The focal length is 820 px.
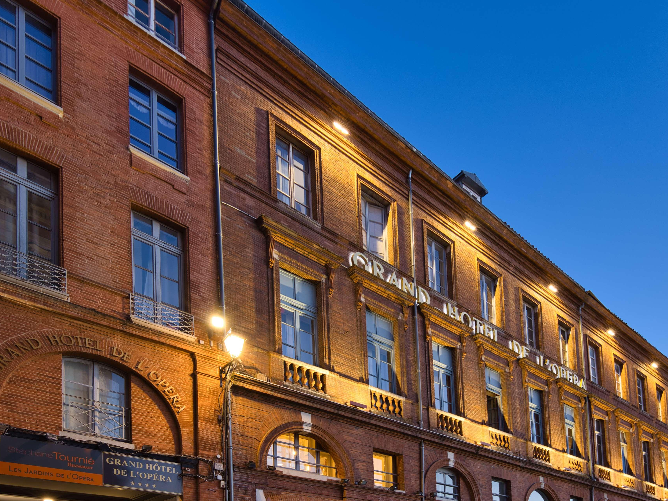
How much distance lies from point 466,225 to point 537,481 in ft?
29.0

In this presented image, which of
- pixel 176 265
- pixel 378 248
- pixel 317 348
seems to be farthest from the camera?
pixel 378 248

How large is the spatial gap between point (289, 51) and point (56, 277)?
29.7 feet

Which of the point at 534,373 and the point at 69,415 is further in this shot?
the point at 534,373

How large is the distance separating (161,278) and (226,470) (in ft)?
12.6

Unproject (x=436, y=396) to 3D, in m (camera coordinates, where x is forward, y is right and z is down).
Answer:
(23.39, 2.94, 4.19)

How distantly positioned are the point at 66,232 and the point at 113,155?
1995mm

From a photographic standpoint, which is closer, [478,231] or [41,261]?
[41,261]

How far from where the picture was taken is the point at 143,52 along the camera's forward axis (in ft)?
54.3

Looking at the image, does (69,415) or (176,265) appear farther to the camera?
(176,265)

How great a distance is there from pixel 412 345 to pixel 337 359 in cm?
373

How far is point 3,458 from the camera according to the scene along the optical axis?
39.3 feet

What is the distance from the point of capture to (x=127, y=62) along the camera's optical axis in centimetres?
1611

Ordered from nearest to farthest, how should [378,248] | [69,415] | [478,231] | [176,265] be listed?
[69,415], [176,265], [378,248], [478,231]

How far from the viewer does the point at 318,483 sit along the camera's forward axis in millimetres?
18072

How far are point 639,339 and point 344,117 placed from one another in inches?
964

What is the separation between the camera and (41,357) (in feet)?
42.4

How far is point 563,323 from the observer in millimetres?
33364

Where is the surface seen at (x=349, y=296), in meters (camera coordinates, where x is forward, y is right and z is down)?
(20.75, 0.40, 1.17)

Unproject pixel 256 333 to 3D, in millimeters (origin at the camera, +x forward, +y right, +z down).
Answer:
(17392, -1641, 1757)

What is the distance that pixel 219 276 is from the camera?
16.7 metres

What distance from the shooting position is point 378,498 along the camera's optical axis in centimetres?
1961

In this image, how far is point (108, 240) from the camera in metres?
14.6
